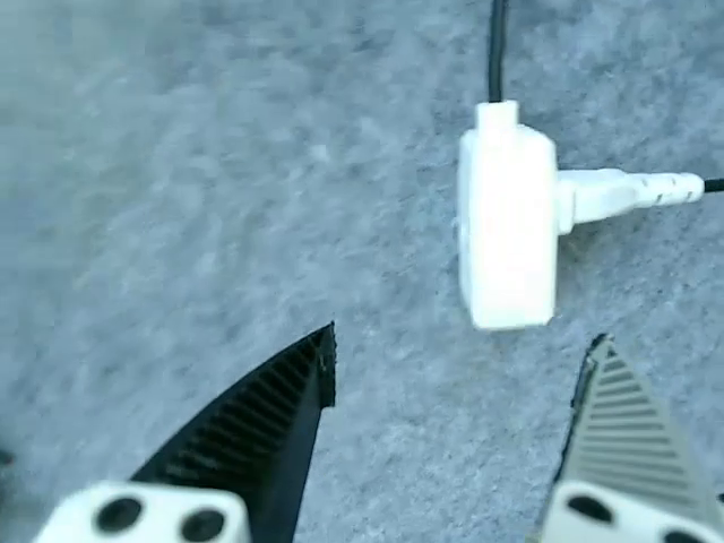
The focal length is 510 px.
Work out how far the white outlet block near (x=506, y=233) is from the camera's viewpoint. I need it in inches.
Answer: 4.8
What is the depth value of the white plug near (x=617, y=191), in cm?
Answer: 12.4
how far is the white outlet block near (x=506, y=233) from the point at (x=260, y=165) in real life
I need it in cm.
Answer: 6.9
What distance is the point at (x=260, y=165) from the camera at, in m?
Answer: 0.143
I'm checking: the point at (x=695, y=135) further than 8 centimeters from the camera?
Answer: yes
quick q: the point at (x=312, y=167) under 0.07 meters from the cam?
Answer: no
